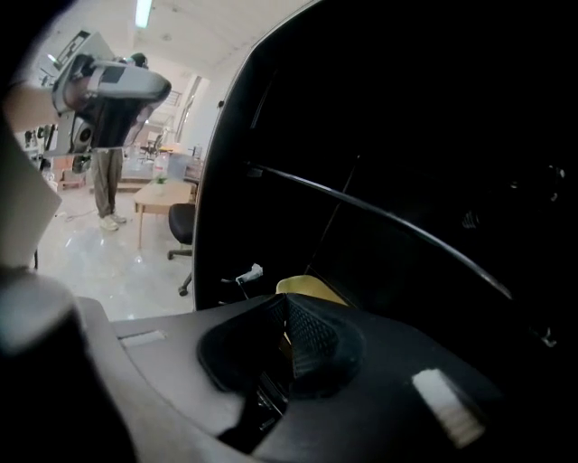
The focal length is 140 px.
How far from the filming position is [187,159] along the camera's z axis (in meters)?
1.684

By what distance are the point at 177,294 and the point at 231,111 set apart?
3.271 ft

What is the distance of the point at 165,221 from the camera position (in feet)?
4.130

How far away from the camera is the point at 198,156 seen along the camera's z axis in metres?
1.886

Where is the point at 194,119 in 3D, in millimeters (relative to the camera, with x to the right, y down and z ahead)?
(-2058, -2374, 2184)

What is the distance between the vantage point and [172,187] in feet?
3.742

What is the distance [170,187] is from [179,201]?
420 mm

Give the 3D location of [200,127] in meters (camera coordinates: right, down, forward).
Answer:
(-1.688, -1.949, 2.024)

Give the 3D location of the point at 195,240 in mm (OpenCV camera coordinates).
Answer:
(-127, 18, 166)

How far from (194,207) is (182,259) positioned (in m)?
0.436

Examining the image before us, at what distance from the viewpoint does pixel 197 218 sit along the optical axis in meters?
0.156

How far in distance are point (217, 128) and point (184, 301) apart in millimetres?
943

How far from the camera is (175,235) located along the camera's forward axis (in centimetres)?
59.1

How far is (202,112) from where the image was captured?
1977mm

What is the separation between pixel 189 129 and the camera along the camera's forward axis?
7.632 ft

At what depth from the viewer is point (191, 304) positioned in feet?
2.160
